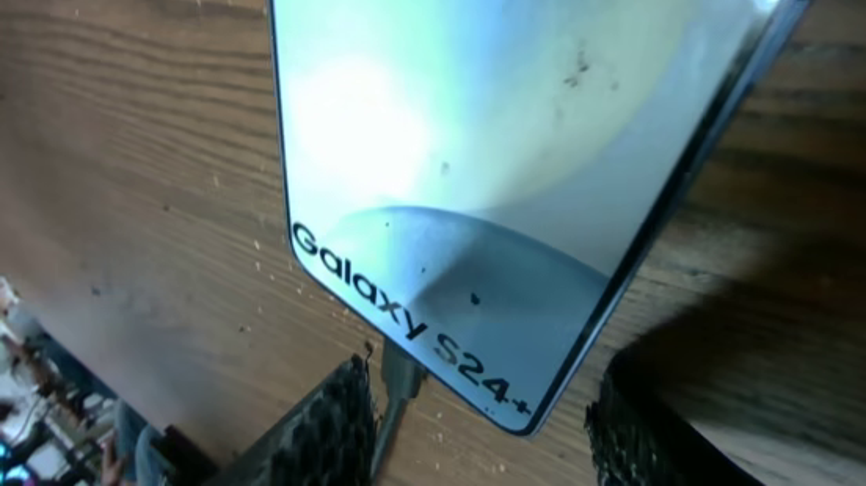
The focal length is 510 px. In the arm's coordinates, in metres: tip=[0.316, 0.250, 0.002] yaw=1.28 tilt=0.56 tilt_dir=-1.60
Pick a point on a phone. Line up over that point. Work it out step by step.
Phone: pixel (521, 60)
Where the gripper would land: (508, 371)
Gap right in the image ≈ 0.001 m
Gap up in the image ≈ 0.061 m
Image right, in the arm's axes = (cos(yaw), sin(yaw)) = (cos(1.28), sin(1.28)) = (0.287, 0.958)
Image up, in the arm's axes = (-sin(yaw), cos(yaw)) = (-0.958, 0.287)
Move = gap right × image right + gap up × image up = 0.001 × (0.287, 0.958) + 0.061 × (-0.958, 0.287) = (-0.058, 0.018) m
Target = tip + move = (0.316, 0.250) + (-0.058, 0.018) = (0.258, 0.268) m
Distance to move = √((-0.058)² + 0.018²) = 0.061 m
Lined up before the move (within 0.02 m)? 0.061 ≥ 0.02, so no
